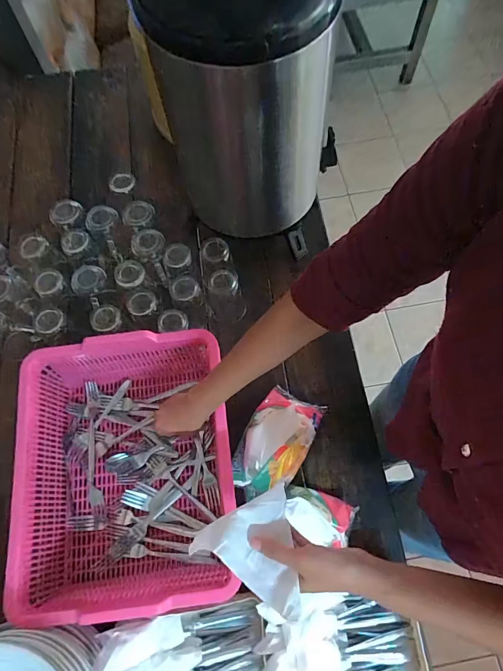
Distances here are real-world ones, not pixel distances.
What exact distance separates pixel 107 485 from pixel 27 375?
22.1 cm

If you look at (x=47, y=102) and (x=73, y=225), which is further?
(x=47, y=102)

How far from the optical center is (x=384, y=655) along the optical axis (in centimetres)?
47.8

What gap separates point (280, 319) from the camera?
465mm

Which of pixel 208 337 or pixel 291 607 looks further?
pixel 208 337

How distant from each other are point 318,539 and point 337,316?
0.360 metres

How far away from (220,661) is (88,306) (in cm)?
62.3

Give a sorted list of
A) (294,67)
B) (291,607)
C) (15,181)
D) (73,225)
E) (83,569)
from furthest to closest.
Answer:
1. (15,181)
2. (73,225)
3. (83,569)
4. (294,67)
5. (291,607)

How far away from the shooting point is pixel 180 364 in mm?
675

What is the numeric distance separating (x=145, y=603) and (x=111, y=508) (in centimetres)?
18.1

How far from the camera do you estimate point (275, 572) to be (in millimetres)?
365

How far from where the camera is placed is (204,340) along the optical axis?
0.609 metres

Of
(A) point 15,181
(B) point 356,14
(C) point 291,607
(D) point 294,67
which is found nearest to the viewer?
(C) point 291,607

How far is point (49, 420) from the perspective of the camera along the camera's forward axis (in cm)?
62.2

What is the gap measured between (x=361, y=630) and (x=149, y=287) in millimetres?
686

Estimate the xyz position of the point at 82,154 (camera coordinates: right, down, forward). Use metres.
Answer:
(-0.415, -0.429, 1.005)

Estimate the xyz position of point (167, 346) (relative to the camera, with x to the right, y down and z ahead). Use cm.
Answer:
(-13.5, 2.5, 61.7)

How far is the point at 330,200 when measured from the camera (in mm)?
1689

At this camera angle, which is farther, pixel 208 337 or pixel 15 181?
pixel 15 181

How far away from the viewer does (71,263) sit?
77.2cm

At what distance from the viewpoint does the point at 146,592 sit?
1.589 ft

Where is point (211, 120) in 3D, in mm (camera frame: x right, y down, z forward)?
(-53, -287, 568)

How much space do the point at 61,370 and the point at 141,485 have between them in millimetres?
236
